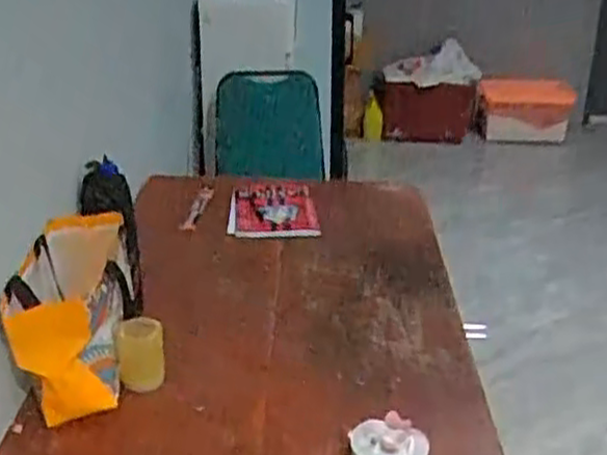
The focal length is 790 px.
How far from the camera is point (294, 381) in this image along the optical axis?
1.30 meters

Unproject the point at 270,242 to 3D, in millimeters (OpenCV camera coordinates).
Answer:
(-68, 31, 1640)

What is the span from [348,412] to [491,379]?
0.92 meters

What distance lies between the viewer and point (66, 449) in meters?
1.03

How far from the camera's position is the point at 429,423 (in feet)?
3.45

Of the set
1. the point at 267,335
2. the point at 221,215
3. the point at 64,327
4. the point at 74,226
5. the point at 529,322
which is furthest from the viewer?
the point at 529,322

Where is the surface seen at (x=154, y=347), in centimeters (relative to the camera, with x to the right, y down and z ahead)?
(-21.6, 17.4, 114.3)

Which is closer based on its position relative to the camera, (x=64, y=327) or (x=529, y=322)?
(x=64, y=327)

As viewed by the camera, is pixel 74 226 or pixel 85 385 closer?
pixel 85 385

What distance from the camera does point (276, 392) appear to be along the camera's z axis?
1333 millimetres

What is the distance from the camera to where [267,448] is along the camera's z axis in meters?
1.26

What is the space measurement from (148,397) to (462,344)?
1.716 ft

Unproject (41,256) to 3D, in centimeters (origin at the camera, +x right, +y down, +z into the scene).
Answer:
(-37.3, 4.1, 111.9)

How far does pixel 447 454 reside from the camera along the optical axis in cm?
100.6

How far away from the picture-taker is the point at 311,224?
1675mm

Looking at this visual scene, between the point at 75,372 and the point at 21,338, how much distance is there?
0.286ft

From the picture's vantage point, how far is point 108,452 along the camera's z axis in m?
1.06

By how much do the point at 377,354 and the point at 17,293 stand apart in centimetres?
55.8

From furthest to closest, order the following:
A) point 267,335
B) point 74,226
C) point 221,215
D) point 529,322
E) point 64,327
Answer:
point 529,322 > point 221,215 > point 267,335 > point 74,226 > point 64,327

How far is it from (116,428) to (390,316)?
1.454ft

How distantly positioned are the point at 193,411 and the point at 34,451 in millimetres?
231

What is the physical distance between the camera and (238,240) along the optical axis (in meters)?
1.64

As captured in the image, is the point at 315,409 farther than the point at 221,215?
No
